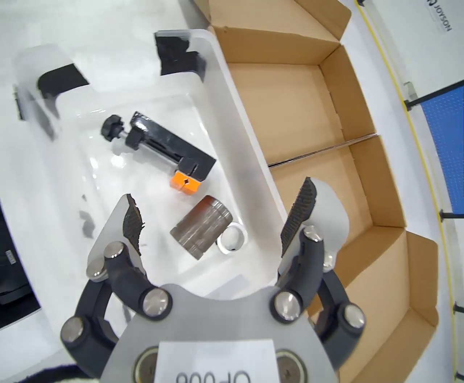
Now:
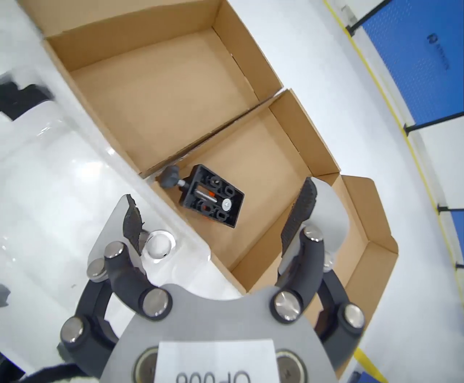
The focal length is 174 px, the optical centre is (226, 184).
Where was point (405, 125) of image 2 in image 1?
[441, 210]
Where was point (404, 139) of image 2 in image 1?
[438, 224]
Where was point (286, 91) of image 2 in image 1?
[375, 136]
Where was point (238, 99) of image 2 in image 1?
[328, 132]
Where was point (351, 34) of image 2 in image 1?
[408, 109]
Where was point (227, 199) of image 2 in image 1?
hidden
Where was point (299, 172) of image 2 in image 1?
[362, 215]
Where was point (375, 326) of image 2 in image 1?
out of view
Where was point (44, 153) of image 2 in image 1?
[165, 116]
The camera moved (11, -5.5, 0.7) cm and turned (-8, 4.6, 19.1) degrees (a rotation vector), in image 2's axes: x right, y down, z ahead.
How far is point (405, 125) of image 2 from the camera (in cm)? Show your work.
In image 1: (441, 210)
Lens distortion: too large to triangulate
Estimated depth ~ 182.1 cm
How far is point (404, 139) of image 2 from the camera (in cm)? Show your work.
In image 1: (438, 224)
Lens distortion: too large to triangulate
Estimated depth ~ 177.8 cm
